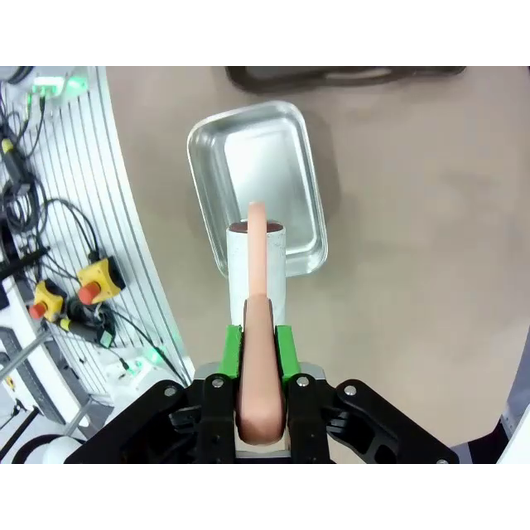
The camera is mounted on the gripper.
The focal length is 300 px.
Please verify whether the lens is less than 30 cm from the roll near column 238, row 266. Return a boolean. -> True
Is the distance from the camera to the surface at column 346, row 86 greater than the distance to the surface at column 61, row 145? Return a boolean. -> False
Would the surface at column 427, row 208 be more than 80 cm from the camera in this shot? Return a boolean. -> False
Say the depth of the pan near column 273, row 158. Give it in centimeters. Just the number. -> 34.0
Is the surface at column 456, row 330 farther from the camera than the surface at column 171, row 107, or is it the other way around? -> surface at column 456, row 330
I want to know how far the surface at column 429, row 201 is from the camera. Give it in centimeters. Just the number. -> 33.2
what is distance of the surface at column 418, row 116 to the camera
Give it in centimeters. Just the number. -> 29.5
